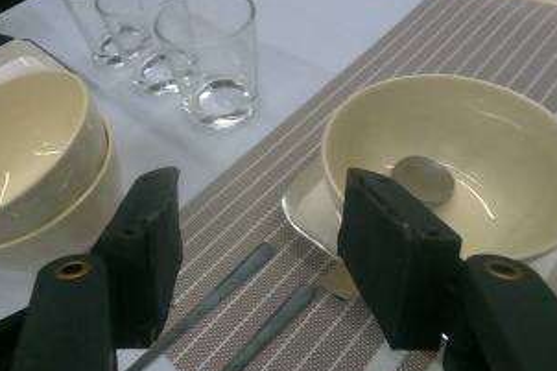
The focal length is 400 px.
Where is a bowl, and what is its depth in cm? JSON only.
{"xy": [454, 119], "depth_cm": 24.1}
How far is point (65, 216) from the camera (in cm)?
21.7
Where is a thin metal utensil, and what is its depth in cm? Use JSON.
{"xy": [260, 253], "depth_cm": 25.4}
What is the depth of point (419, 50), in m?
0.355
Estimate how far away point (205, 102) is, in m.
0.309
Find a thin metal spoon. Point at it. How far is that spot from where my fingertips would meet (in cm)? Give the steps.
Where the fingertips would meet: at (256, 193), depth ≈ 11.2 cm
Thin metal spoon: at (421, 174), depth ≈ 24.8 cm
Forward = object depth − fingertip depth = 24.8 − 11.2 = 13.6 cm
Right of the fingertips ≈ 11.3 cm
Down from the fingertips ≈ -0.4 cm
Distance = √(forward² + right² + down²) = √(13.6² + 11.3² + (-0.4)²) = 17.7 cm
